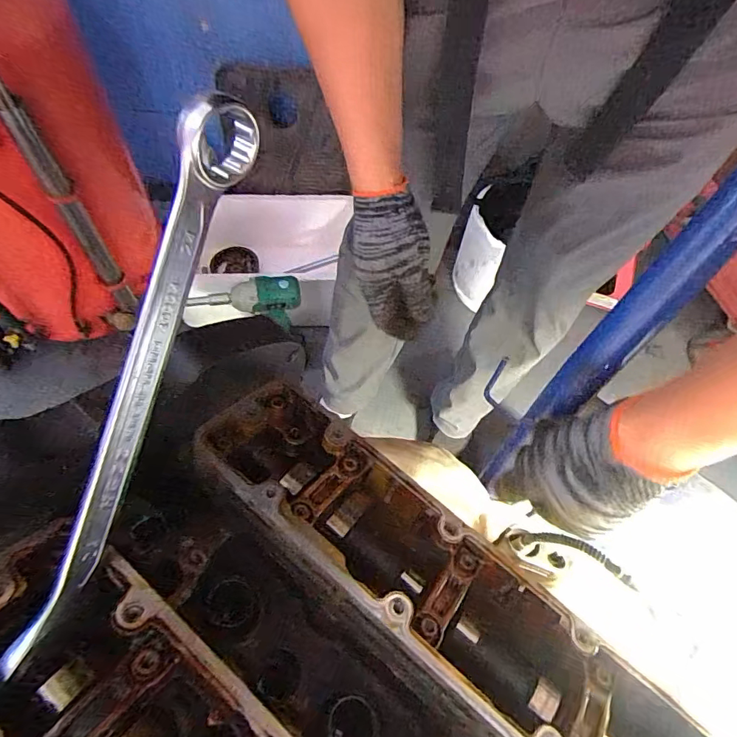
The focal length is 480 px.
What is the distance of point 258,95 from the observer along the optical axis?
105.4cm

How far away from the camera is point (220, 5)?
0.977 m

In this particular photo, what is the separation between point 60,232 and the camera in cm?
79.2

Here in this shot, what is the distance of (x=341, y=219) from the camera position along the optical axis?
4.147 feet

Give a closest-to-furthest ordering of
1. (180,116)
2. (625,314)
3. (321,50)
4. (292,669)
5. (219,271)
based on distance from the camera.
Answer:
(292,669)
(625,314)
(321,50)
(180,116)
(219,271)

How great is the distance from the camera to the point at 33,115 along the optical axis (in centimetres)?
63.4

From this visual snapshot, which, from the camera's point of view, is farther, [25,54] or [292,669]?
[25,54]

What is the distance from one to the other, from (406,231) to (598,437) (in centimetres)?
24.2

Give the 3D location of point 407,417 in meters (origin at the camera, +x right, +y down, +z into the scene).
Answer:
(0.087, 0.109, 1.044)

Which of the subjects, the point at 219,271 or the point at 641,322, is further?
the point at 219,271

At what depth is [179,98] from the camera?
0.925 metres

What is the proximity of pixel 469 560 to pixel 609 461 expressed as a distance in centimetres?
10.1

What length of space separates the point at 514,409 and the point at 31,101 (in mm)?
900

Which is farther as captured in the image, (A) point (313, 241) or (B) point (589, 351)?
(A) point (313, 241)

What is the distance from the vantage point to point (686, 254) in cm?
28.5

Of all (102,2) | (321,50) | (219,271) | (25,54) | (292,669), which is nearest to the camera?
(292,669)

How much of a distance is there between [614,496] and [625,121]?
320 mm

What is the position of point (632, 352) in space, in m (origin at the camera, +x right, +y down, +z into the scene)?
(0.173, -0.011, 0.311)

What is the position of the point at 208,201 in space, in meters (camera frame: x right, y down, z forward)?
(-0.069, -0.072, 0.208)

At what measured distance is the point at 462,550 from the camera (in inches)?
11.32

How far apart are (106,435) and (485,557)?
0.726ft

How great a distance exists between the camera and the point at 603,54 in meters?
0.385

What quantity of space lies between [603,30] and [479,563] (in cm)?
40.5
